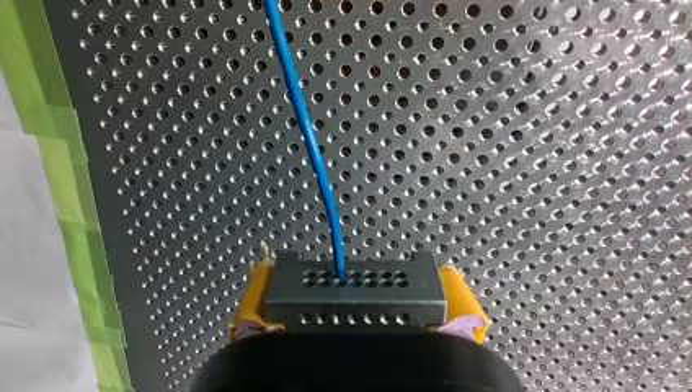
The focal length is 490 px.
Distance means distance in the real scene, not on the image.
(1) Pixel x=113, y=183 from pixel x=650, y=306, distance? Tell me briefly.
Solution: Approximately 45.3 centimetres.
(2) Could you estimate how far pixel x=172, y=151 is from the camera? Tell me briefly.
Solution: 38.9 centimetres or so.
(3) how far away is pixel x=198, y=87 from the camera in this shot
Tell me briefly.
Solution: Pixel x=198, y=87 sits about 35.9 centimetres away.
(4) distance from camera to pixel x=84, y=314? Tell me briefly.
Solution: 50.1 centimetres or so.
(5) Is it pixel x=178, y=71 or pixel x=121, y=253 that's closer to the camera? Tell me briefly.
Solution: It's pixel x=178, y=71.
